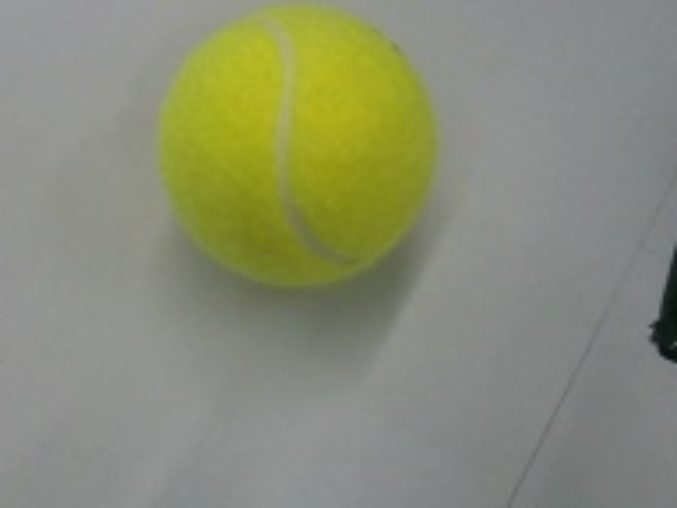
Prompt: Tell me the distance from the viewpoint to the tennis ball at column 297, row 146. A rough figure will do. Write numbers in words.
Response: one hundred fifty-five millimetres

Prompt: What is the distance between the camera and the spot at pixel column 121, row 502? A rough figure will do. Write numbers in words.
Response: one hundred eighty-one millimetres

Prompt: Compute the depth of the spot at pixel column 541, row 33 in camera coordinates. A rough figure will do. Write numbers in words.
Response: two hundred fifty-two millimetres

